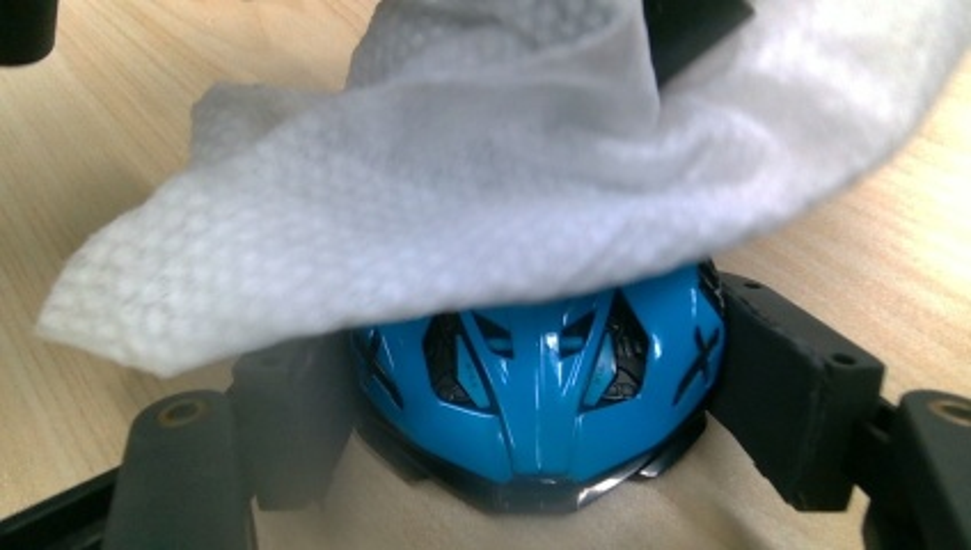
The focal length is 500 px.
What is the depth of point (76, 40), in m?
0.163
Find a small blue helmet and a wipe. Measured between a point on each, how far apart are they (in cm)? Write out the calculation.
Small blue helmet: at (534, 399), depth ≈ 7.3 cm
Wipe: at (500, 177), depth ≈ 7.1 cm
Offset in the image plane ≈ 3.3 cm
Depth offset = 7.3 - 7.1 = 0.2 cm
Distance = √(offset in the image plane² + depth offset²) = √(3.3² + 0.2²) = 3.3 cm
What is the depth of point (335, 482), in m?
0.094
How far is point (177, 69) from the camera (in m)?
0.155
